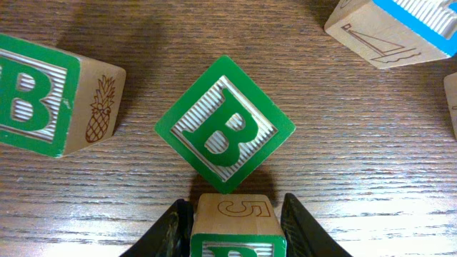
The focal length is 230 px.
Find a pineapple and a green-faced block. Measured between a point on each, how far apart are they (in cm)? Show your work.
Pineapple: at (100, 113), depth ≈ 8.1 cm
Green-faced block: at (232, 232), depth ≈ 7.4 cm
Offset across the image ≈ 6.1 cm
Depth offset = 8.1 − 7.4 = 0.7 cm
Distance = √(offset across the image² + depth offset²) = √(6.1² + 0.7²) = 6.1 cm
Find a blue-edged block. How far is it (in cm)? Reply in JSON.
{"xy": [393, 28], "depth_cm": 6.7}
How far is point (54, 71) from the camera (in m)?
0.064
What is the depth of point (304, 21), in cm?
9.3
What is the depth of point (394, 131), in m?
0.100
